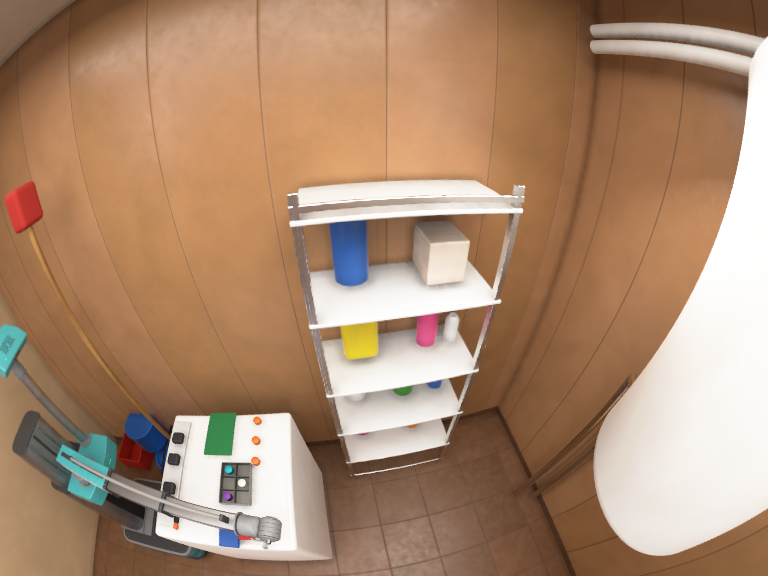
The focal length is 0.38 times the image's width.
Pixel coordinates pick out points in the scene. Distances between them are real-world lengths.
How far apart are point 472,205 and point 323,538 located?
168.2cm

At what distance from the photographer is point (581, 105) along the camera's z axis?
83.2cm

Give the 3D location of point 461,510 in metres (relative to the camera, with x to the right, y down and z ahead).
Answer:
(0.491, 1.410, 1.427)

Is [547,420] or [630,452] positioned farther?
[547,420]

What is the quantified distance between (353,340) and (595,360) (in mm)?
1096

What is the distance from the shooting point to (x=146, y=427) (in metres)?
1.305

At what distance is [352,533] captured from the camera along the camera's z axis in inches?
51.97

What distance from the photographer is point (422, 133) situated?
2.767ft

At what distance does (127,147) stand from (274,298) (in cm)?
81.5

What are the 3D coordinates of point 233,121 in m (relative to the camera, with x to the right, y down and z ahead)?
(-0.455, -0.503, 0.700)

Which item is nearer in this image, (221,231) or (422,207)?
(422,207)

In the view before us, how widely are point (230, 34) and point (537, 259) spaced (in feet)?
4.915

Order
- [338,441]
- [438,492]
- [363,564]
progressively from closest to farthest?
[363,564] < [438,492] < [338,441]

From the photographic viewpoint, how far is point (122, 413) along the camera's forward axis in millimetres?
1350

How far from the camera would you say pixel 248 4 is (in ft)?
1.607

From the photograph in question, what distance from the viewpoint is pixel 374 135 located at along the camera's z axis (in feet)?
2.699

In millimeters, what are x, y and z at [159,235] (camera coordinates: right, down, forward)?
(-820, -192, 833)

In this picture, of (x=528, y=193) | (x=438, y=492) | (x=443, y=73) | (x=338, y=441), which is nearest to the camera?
(x=443, y=73)

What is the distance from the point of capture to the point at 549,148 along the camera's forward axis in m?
0.932

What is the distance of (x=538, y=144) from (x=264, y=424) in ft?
5.287

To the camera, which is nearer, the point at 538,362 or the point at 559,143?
the point at 559,143

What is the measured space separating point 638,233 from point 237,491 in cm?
181.4

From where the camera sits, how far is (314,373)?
1.382 metres
